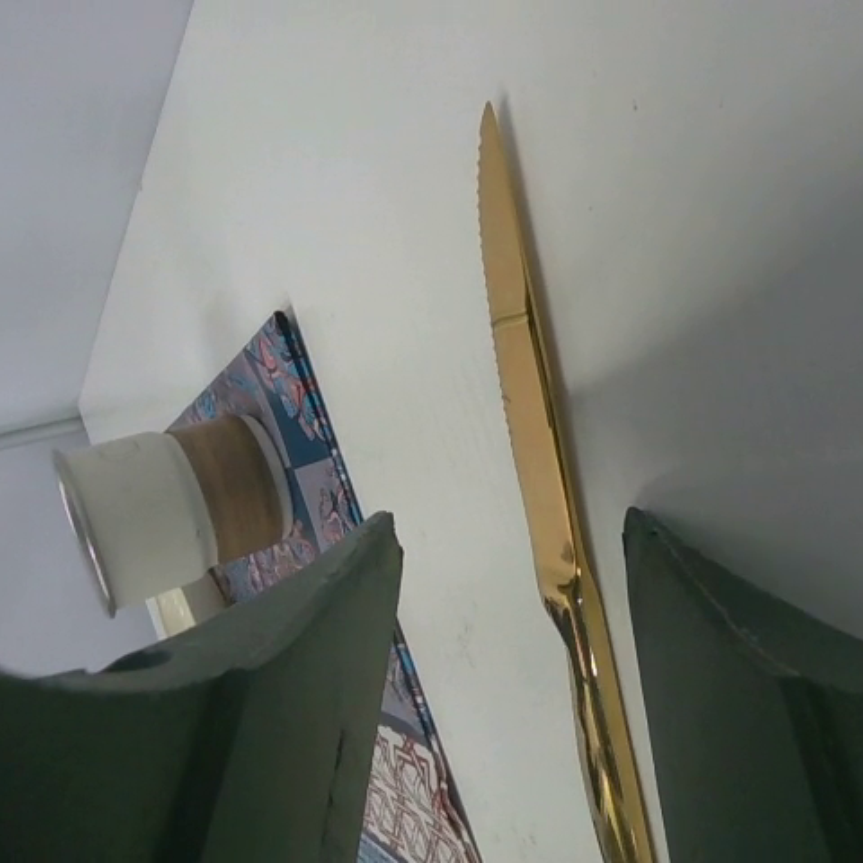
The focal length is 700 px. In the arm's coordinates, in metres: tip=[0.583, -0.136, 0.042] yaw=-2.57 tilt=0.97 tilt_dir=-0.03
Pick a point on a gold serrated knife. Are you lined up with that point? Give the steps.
Gold serrated knife: pixel (567, 585)
Going straight down, the gripper lands at: (587, 492)
Gap right in the image ~ -0.001 m
Gap up in the image ~ -0.024 m
Image right, in the arm's axes = (cos(yaw), sin(yaw)) = (cos(-2.57), sin(-2.57)) = (-0.841, -0.541)
Image up, in the arm's axes = (-sin(yaw), cos(yaw)) = (0.541, -0.841)
Move = gap right * image right + gap up * image up = -0.001 * (-0.841, -0.541) + (-0.024) * (0.541, -0.841) = (-0.012, 0.021) m
New position = tip + move = (0.583, -0.136) + (-0.012, 0.021) = (0.571, -0.115) m
Length of the move = sqrt((-0.012)**2 + 0.021**2) = 0.024 m
Lined up (within 0.02 m)? 0.024 >= 0.02, so no
